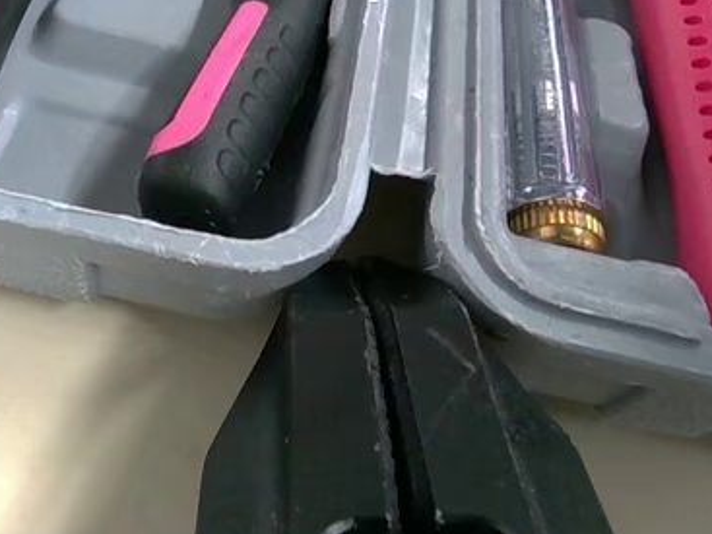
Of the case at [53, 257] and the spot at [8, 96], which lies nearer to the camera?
The case at [53, 257]
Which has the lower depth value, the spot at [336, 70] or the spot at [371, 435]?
The spot at [371, 435]
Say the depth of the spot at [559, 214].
9.4 cm
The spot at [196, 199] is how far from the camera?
8.0 cm
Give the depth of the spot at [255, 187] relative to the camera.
8.7 cm
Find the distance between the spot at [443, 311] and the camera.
7.9 cm
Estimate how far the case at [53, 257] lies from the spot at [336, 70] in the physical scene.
4.2 cm
